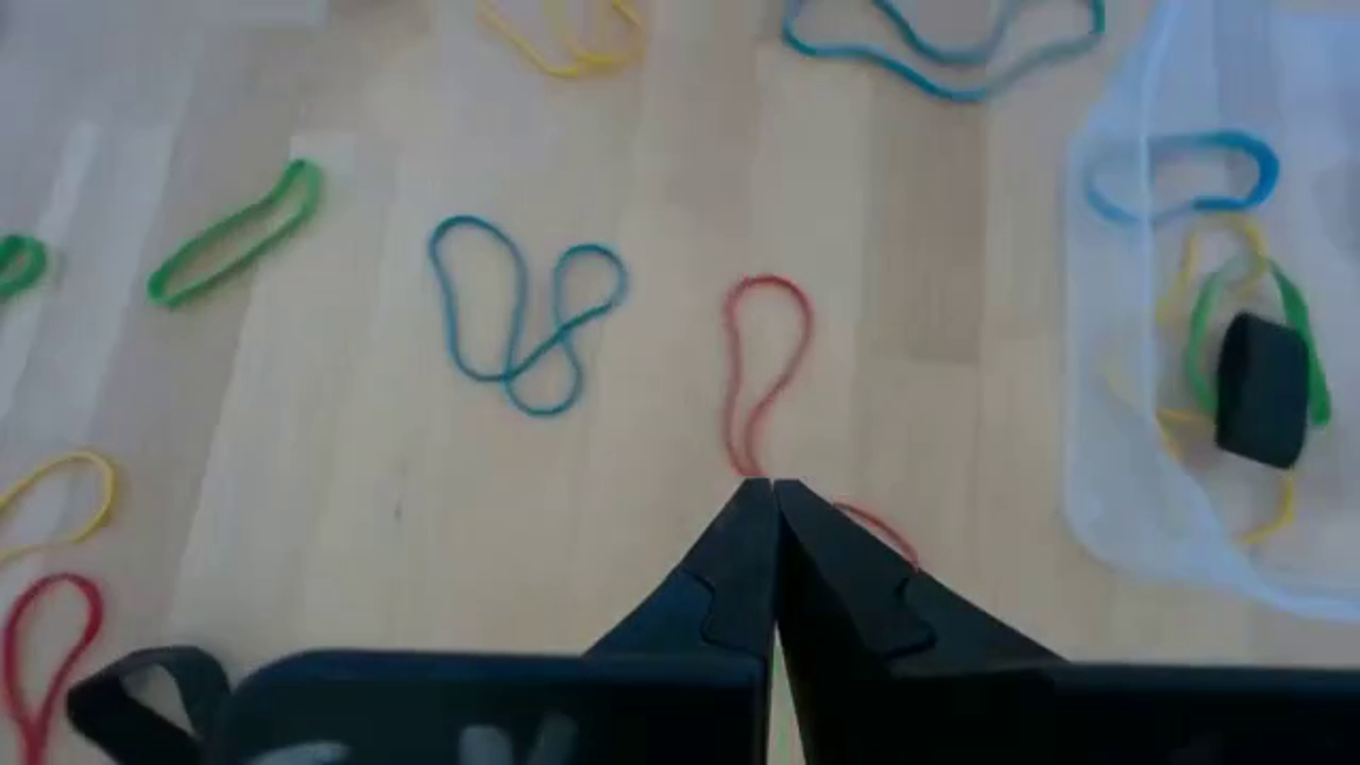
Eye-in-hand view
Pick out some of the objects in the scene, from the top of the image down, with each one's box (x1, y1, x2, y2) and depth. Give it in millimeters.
1. clear plastic container: [1065, 0, 1360, 620]; 281 mm
2. blue rubber band: [1084, 130, 1281, 225]; 272 mm
3. green rubber band: [147, 159, 323, 308]; 277 mm
4. yellow rubber band: [1105, 215, 1296, 546]; 257 mm
5. green rubber band: [0, 234, 47, 302]; 269 mm
6. green rubber band: [1182, 259, 1332, 427]; 255 mm
7. red rubber band: [720, 274, 918, 565]; 248 mm
8. yellow rubber band: [0, 450, 117, 567]; 249 mm

